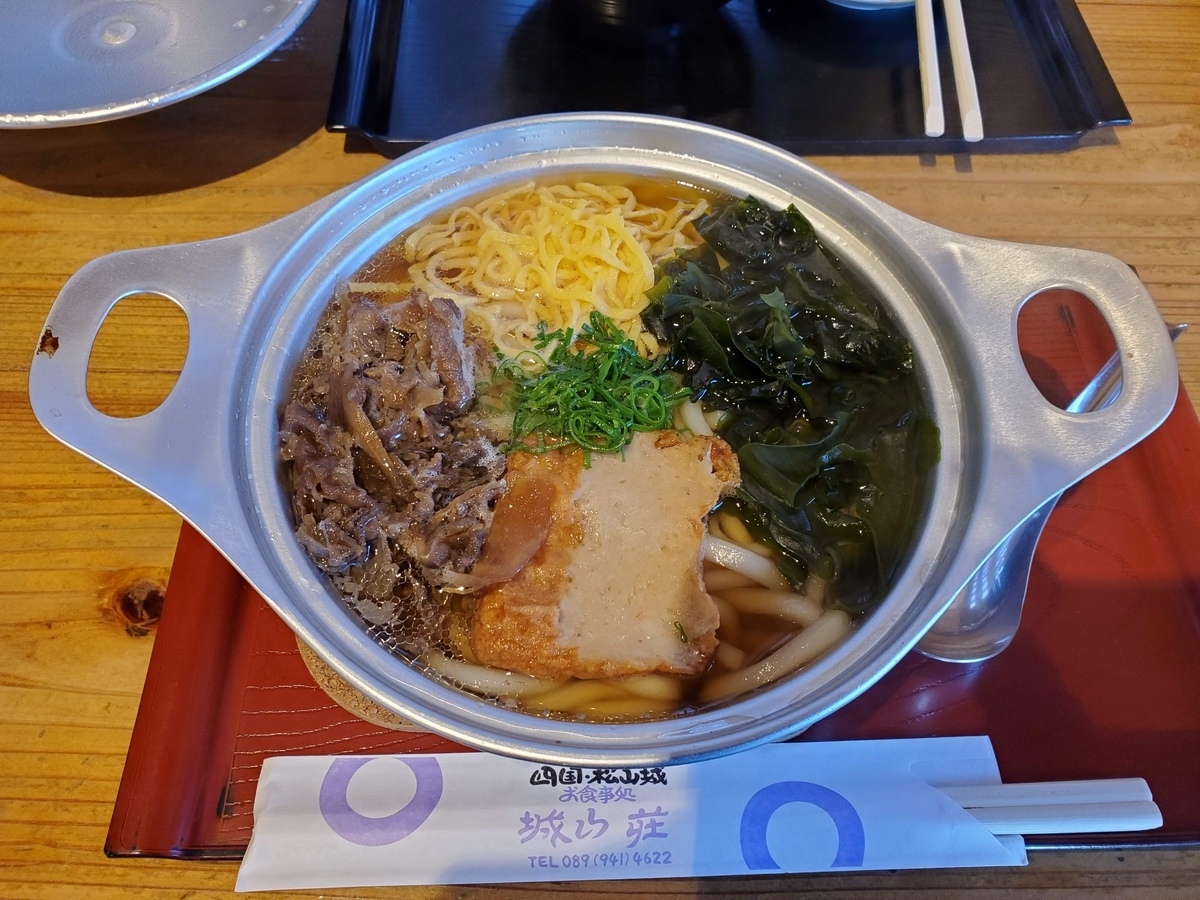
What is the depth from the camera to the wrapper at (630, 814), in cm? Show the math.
Opposite edges: (242, 861), (1022, 837)
True size across the line of sight ≈ 20.9 cm
Apparent size = √((1022 - 242)² + (861 - 837)²) = 780 px
Focal length ≈ 900 px
Depth = focal length × true size / apparent size = 900 × 20.9 / 780 = 24.1 cm
